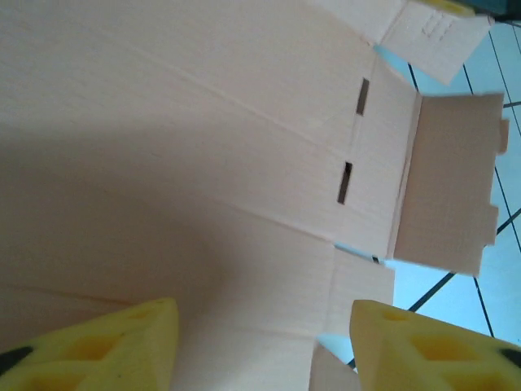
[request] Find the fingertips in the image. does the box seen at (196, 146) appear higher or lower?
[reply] Higher
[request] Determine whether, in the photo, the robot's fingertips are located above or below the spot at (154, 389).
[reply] Above
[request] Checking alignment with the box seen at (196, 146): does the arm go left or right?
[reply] Left
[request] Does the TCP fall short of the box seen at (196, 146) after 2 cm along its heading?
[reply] Yes
